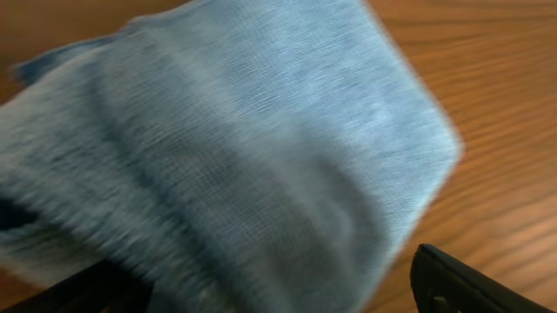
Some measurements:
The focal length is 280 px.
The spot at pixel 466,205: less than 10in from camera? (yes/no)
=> Yes.
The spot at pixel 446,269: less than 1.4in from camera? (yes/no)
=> No.
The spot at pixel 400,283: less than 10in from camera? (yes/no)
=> Yes.
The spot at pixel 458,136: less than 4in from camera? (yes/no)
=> No.
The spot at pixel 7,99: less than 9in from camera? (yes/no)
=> Yes.
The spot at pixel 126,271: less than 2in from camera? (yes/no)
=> No.
